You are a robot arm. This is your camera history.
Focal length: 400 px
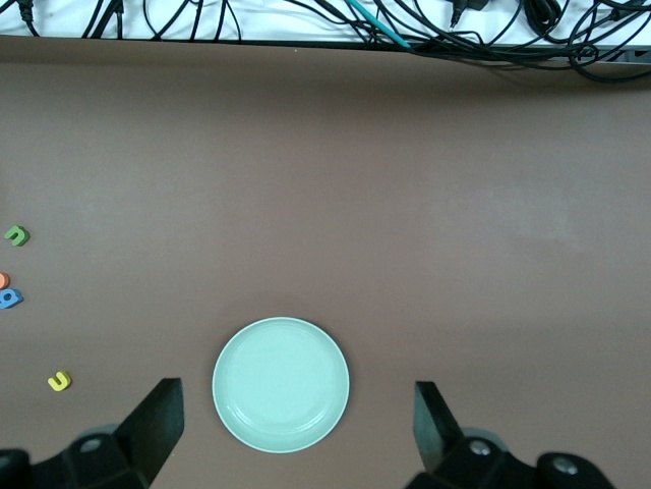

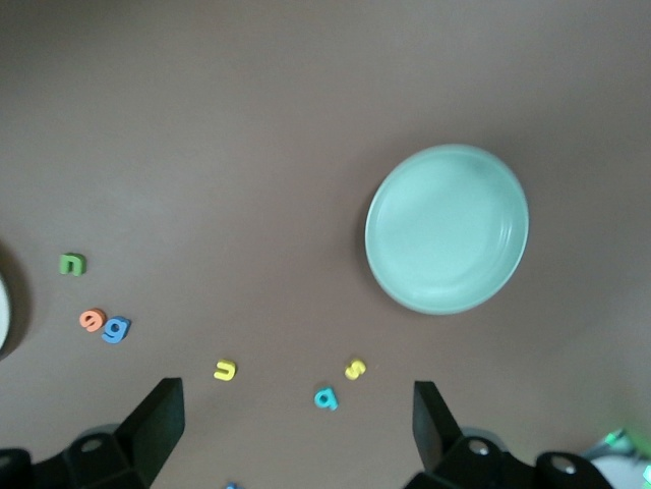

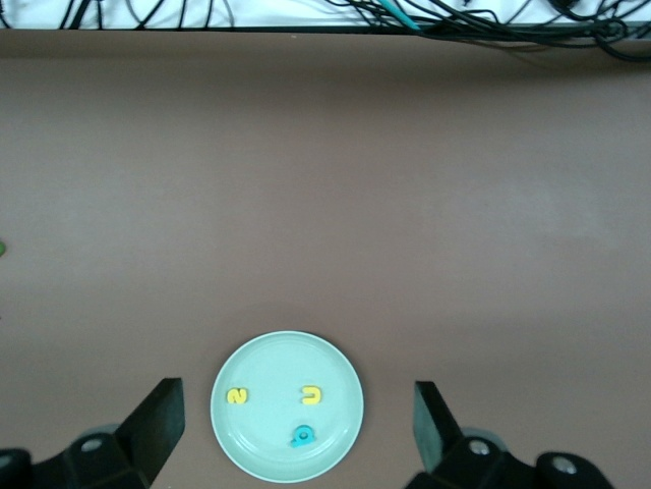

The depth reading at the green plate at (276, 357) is 53.0 cm.
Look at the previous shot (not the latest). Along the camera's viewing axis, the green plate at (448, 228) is 48.2 cm out.
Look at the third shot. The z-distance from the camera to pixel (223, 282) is 53.5 cm.
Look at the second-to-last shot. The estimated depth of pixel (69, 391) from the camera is 49.8 cm.
